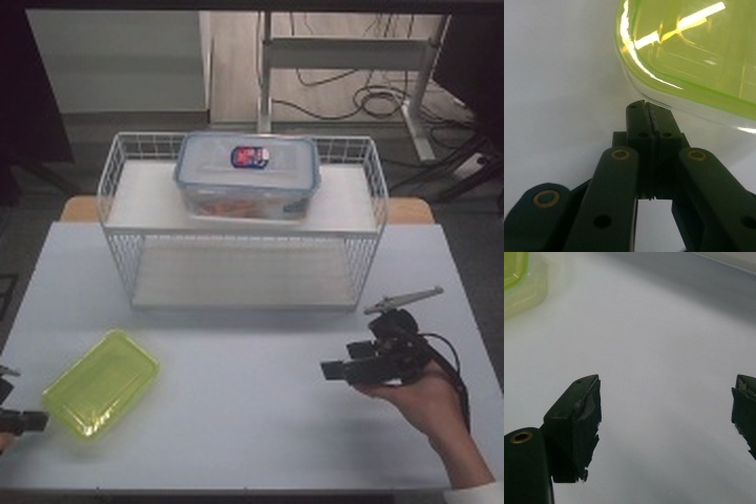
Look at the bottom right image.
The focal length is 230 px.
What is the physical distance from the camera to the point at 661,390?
21.3 centimetres

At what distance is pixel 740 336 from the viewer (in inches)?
7.84

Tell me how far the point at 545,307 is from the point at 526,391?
0.392ft

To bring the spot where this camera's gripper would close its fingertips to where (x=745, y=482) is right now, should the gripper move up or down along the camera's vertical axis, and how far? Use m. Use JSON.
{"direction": "down", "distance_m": 0.071}

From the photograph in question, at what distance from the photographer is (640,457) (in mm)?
200

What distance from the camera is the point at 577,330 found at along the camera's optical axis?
283mm

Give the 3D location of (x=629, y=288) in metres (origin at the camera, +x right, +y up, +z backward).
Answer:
(0.000, 0.107, -0.273)

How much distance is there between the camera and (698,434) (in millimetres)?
187

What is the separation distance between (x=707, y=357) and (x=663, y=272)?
4.78 inches

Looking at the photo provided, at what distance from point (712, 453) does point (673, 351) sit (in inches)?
3.93

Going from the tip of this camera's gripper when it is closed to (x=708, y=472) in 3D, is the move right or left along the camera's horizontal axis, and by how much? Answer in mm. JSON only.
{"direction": "right", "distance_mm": 44}

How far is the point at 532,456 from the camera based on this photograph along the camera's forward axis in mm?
62

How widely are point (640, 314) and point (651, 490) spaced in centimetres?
17.7

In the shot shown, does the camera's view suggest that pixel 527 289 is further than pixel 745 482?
Yes

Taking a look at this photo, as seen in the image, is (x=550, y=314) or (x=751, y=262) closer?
(x=751, y=262)

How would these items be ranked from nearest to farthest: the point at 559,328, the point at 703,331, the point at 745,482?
the point at 745,482 → the point at 703,331 → the point at 559,328

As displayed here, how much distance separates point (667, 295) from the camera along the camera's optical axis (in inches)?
9.76

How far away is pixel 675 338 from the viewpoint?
22.6cm

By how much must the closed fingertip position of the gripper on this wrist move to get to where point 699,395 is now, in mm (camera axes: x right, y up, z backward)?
(44, -9, -86)

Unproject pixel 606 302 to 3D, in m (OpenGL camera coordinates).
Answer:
(-0.028, 0.091, -0.280)

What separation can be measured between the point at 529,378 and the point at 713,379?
8.46 inches

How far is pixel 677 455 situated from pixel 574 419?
0.138 meters

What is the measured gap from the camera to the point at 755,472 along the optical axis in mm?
161

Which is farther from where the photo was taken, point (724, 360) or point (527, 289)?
point (527, 289)

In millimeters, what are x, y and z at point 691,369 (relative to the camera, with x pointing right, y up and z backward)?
(57, 8, -208)

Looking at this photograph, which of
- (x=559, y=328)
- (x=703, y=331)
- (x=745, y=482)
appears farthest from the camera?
(x=559, y=328)

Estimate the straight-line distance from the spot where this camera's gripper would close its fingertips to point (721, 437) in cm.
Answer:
9.7
